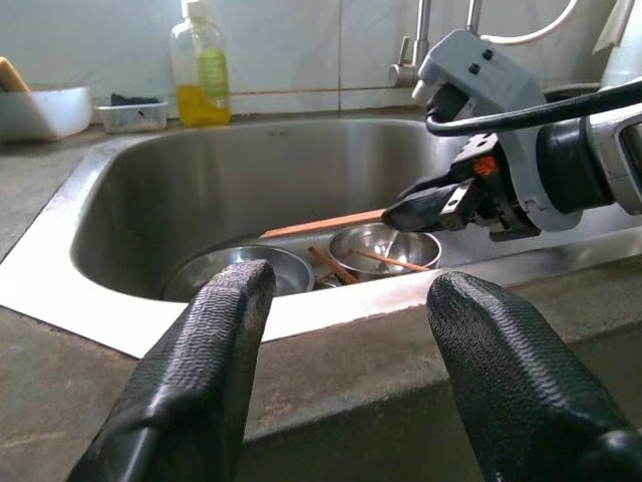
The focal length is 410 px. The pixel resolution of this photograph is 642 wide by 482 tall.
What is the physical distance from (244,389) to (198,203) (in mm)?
517

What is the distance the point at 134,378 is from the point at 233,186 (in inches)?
21.71

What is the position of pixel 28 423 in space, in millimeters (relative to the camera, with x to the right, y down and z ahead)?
(-78, 47, 106)

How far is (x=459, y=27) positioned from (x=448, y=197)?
1.996ft

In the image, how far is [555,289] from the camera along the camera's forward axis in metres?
0.164

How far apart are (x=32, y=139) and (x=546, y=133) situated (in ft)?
1.689

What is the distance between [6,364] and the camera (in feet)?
0.421

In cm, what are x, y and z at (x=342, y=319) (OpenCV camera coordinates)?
(0.8, 2.7, 14.6)

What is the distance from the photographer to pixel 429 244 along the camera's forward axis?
1.832 feet

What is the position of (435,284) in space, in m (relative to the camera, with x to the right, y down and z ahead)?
(0.030, 0.010, 0.103)

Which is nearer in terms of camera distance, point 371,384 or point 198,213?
point 371,384

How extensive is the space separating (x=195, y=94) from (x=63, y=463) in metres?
0.518

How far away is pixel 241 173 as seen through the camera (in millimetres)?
594

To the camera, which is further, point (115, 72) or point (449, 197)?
point (115, 72)

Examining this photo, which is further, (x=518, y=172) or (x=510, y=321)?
(x=518, y=172)

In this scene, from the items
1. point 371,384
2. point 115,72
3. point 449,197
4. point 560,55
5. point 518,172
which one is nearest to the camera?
point 371,384

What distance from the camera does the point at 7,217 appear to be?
258 mm

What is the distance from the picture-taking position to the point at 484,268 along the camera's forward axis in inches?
7.18

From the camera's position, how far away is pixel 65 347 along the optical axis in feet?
0.439

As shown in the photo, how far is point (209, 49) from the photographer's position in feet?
1.689

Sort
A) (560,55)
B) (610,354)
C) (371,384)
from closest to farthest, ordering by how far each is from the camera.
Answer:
(371,384), (610,354), (560,55)

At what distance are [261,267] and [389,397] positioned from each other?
5.5 centimetres

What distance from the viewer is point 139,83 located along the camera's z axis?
556 mm
